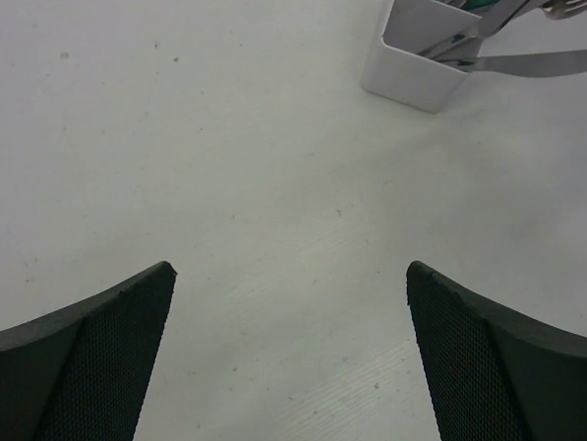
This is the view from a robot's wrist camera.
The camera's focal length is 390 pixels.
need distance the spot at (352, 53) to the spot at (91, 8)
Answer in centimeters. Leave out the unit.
28.4
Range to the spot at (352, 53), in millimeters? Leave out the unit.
436
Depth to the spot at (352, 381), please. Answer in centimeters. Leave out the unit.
32.9
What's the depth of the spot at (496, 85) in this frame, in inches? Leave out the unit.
17.6
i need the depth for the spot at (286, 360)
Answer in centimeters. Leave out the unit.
32.9
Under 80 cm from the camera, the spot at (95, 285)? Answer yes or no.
yes
